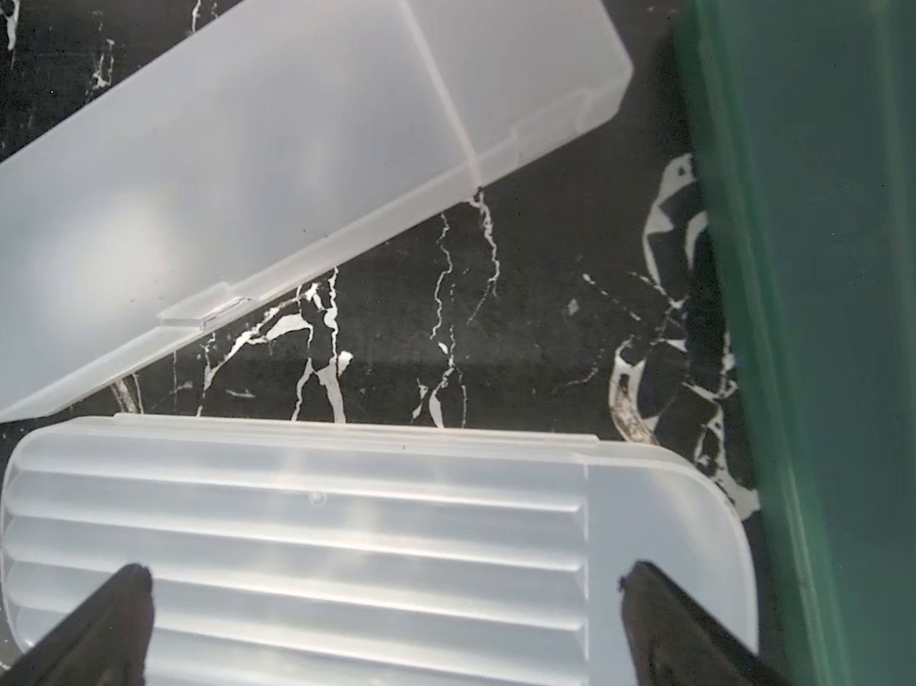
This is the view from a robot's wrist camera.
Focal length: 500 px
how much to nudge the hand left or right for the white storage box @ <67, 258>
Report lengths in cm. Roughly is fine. 10 centimeters left
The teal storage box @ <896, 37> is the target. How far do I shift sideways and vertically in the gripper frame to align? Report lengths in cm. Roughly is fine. 11 centimeters right; 9 centimeters up
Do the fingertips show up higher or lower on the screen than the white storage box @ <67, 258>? Lower
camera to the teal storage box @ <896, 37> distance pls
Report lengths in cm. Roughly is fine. Approximately 11 centimeters
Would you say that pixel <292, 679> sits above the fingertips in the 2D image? No
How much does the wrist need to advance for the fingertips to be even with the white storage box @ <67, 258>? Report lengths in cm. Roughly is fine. Approximately 8 centimeters
